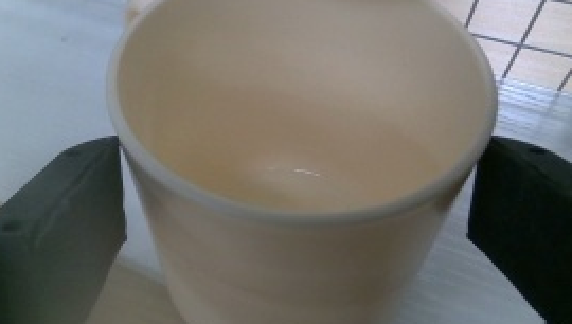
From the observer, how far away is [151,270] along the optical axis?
6.72 inches

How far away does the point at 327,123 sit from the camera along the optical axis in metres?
0.164

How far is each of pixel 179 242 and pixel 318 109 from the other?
0.299 ft

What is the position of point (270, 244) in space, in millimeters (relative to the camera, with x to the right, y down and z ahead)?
(-2, 12, 70)

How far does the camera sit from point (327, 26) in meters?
0.131

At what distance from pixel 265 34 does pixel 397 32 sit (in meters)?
0.039

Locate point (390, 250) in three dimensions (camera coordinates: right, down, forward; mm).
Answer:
(17, 14, 78)

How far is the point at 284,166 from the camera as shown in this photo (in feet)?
0.581

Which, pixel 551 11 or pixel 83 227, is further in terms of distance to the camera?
pixel 551 11

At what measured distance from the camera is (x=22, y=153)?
197 mm

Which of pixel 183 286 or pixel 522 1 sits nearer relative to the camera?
pixel 183 286

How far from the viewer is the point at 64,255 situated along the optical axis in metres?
0.072

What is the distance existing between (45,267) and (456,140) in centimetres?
7.9

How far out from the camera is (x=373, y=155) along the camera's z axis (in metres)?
0.155

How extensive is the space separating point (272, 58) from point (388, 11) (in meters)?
0.041

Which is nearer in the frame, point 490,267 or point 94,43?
point 490,267

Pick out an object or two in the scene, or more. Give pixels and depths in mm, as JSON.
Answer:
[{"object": "cream mug", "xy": [299, 155], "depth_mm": 175}]

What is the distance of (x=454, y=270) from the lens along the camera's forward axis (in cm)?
17.1
